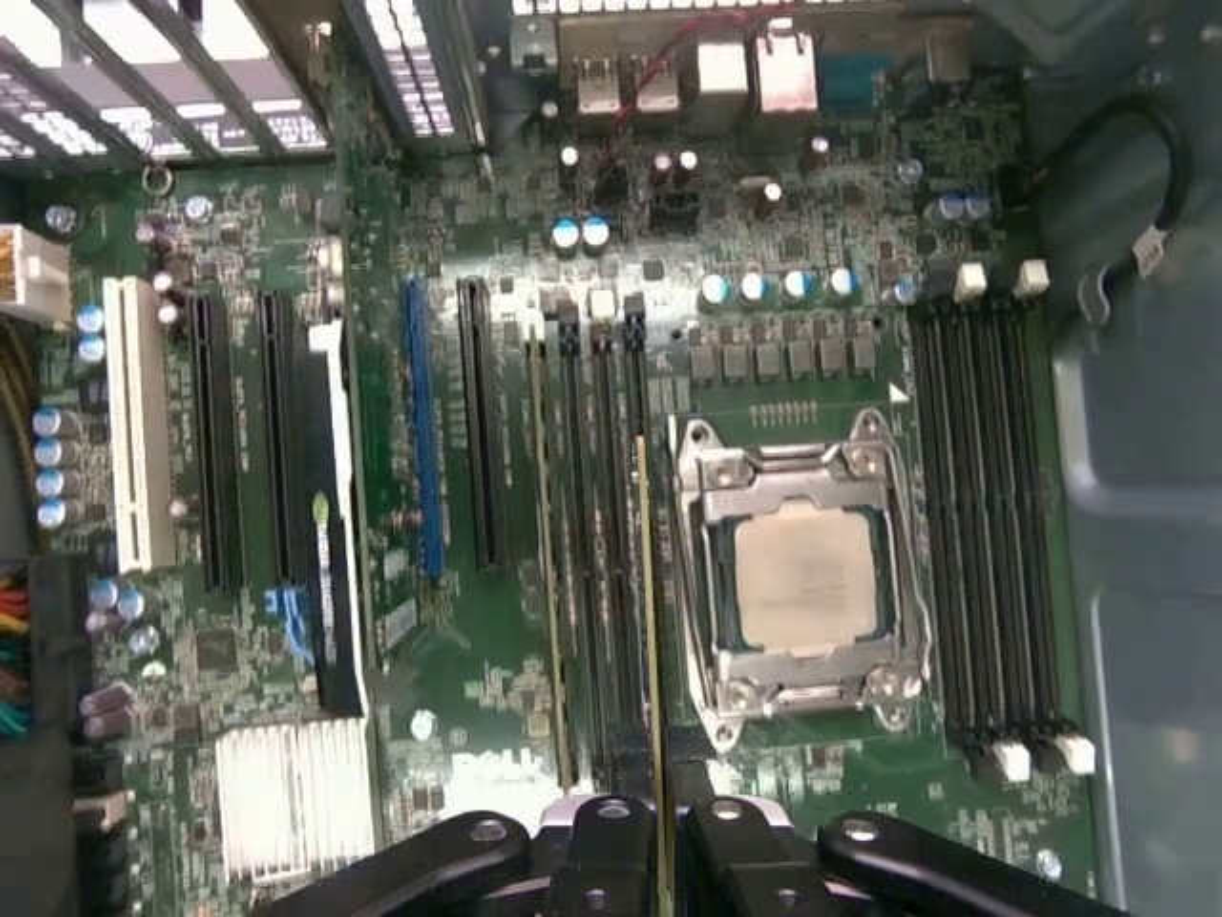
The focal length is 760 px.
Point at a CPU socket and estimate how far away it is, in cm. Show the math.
Pixel: (804, 612)
Edge pixels: (786, 445), (814, 711)
Size in the image = sqrt((814 - 786)^2 + (711 - 445)^2) = 267 px
Physical size ≈ 8.4 cm
Depth = focal length * physical size / size in the image = 760 * 8.4 / 267 = 23.9 cm
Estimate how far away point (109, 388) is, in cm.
22.6
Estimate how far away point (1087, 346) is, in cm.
23.9
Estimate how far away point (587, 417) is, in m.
0.238
